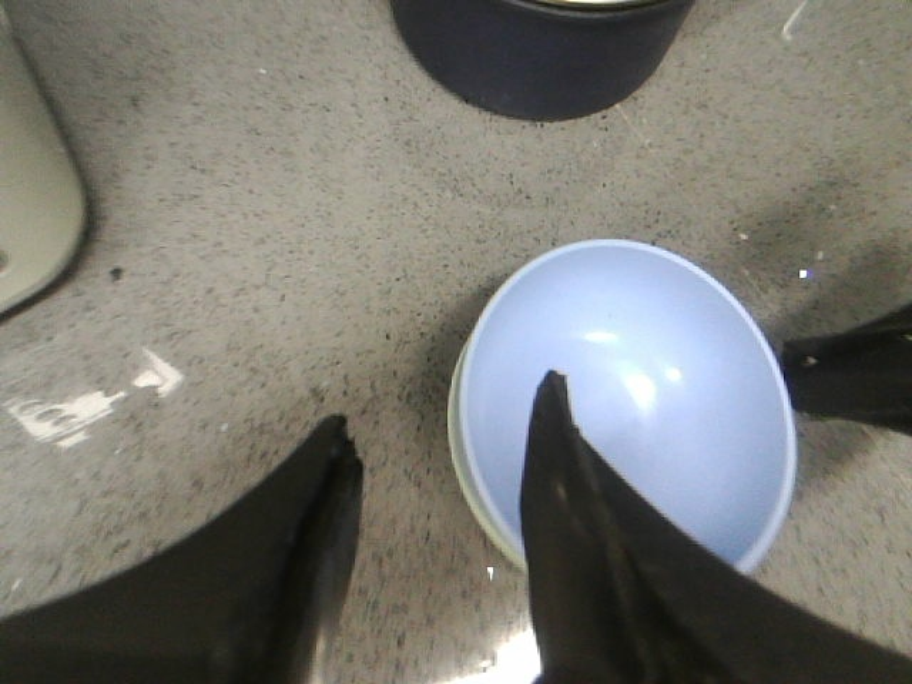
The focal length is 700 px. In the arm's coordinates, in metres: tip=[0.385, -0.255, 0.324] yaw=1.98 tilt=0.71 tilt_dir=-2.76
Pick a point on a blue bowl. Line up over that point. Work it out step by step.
Blue bowl: at (641, 386)
Going straight down, the gripper lands at: (428, 551)
Offset right in the picture ≈ 0.095 m
Offset up in the picture ≈ 0.072 m
Picture right, in the arm's axes = (cos(yaw), sin(yaw)) = (cos(1.98), sin(1.98)) = (-0.398, 0.917)
Picture up, in the arm's axes = (-sin(yaw), cos(yaw)) = (-0.917, -0.398)
Move = offset right * picture right + offset up * picture up = 0.095 * (-0.398, 0.917) + 0.072 * (-0.917, -0.398) = (-0.104, 0.058) m
New position = tip + move = (0.385, -0.255) + (-0.104, 0.058) = (0.281, -0.197) m
Length of the move = sqrt((-0.104)^2 + 0.058^2) = 0.119 m
Lined up already (within 0.02 m)? 0.119 >= 0.02, so no
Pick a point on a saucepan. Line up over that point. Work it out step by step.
Saucepan: at (542, 49)
Going straight down, the gripper lands at: (428, 551)
Offset right in the picture ≈ 0.044 m
Offset up in the picture ≈ 0.214 m
Picture right, in the arm's axes = (cos(yaw), sin(yaw)) = (cos(1.98), sin(1.98)) = (-0.398, 0.917)
Picture up, in the arm's axes = (-sin(yaw), cos(yaw)) = (-0.917, -0.398)
Move = offset right * picture right + offset up * picture up = 0.044 * (-0.398, 0.917) + 0.214 * (-0.917, -0.398) = (-0.214, -0.045) m
New position = tip + move = (0.385, -0.255) + (-0.214, -0.045) = (0.171, -0.300) m
Length of the move = sqrt((-0.214)^2 + (-0.045)^2) = 0.219 m
Lined up already (within 0.02 m)? 0.219 >= 0.02, so no
